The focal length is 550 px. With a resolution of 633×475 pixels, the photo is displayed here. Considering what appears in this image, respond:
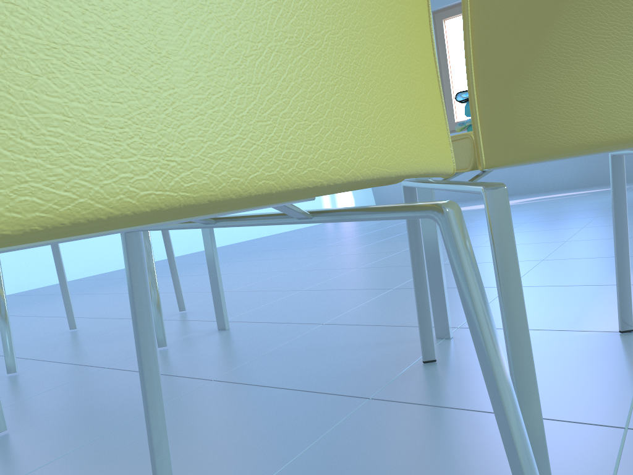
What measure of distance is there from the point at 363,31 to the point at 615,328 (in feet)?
3.18

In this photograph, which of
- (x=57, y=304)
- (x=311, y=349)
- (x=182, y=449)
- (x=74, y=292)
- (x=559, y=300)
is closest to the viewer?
(x=182, y=449)

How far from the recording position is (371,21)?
0.26m

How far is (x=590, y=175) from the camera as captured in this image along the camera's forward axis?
4998 millimetres

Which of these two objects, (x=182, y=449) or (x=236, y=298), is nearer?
(x=182, y=449)

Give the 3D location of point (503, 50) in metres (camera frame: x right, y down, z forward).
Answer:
(0.18, -0.18, 0.54)

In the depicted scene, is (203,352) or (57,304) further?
(57,304)

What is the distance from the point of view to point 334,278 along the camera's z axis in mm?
2065

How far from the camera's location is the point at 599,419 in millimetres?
686

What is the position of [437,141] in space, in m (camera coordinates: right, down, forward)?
(0.07, -0.06, 0.33)

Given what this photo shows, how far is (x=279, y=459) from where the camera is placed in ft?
2.32

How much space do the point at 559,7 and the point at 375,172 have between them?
39cm

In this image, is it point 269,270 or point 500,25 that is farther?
point 269,270

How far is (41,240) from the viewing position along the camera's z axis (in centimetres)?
18

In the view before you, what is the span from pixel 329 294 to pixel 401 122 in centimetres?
150

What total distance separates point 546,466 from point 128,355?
108 cm

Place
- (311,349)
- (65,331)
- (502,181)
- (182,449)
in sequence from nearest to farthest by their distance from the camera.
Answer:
(182,449) → (311,349) → (65,331) → (502,181)

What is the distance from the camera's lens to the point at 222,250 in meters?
4.06

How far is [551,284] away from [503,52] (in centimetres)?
105

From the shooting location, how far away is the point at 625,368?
832 millimetres

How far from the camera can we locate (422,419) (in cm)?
76

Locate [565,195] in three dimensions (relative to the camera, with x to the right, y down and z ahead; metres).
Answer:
(2.01, -0.34, 4.43)

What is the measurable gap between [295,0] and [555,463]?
0.58 metres
